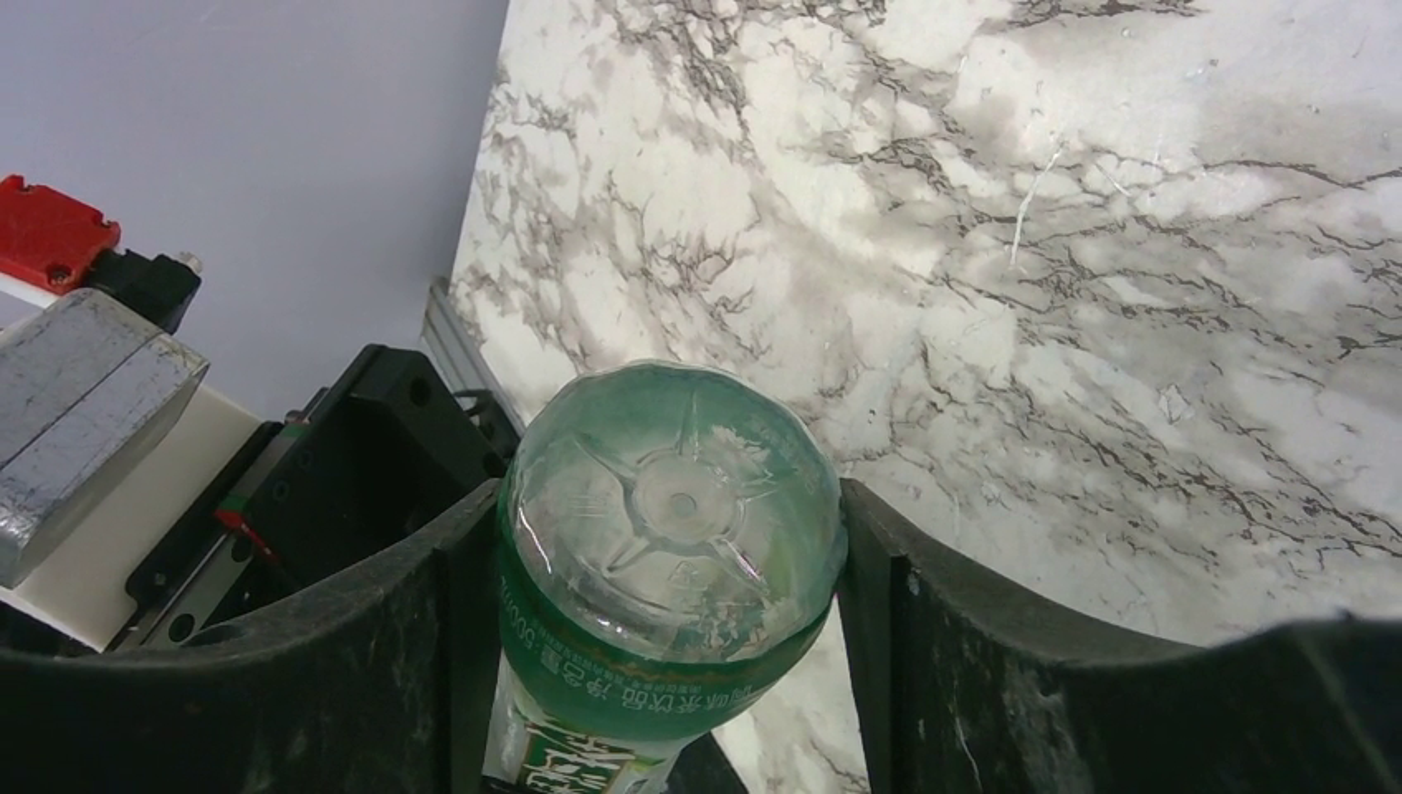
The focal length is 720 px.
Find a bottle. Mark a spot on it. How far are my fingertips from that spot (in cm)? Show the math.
Where the fingertips would meet: at (673, 490), depth ≈ 14.9 cm
Bottle: at (673, 545), depth ≈ 11.9 cm
Forward = object depth - fingertip depth = 11.9 - 14.9 = -3.0 cm
Right of the fingertips ≈ 0.1 cm
Down from the fingertips ≈ 0.5 cm
Straight-line distance = √(forward² + right² + down²) = √((-3.0)² + 0.1² + 0.5²) = 3.0 cm
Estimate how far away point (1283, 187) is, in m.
0.194
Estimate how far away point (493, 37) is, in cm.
65.5
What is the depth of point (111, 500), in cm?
14.6
